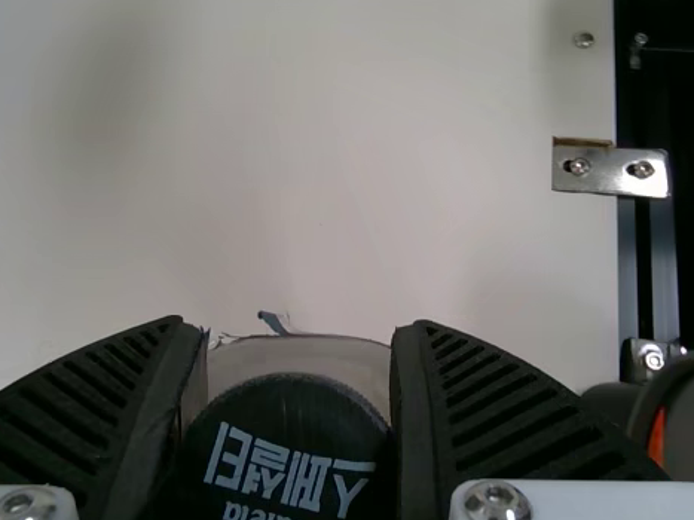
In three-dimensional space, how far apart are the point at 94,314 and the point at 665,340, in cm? 34.4 cm
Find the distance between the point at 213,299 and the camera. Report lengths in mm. 358 mm
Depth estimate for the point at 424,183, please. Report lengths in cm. 37.6 cm
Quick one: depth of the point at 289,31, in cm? 42.2 cm
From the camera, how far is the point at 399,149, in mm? 385 mm
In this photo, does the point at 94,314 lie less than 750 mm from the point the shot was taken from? yes
